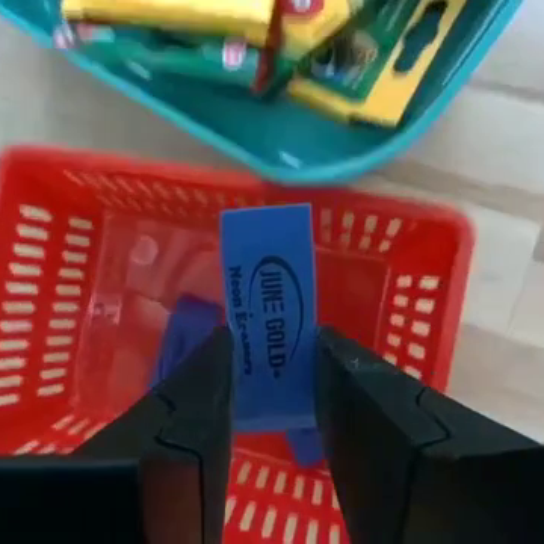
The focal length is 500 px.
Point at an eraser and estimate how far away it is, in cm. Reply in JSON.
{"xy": [265, 233], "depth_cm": 10.4}
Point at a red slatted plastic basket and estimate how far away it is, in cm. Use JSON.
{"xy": [102, 241], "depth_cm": 21.7}
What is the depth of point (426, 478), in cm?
6.1
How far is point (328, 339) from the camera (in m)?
0.102
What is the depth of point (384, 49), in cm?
18.5
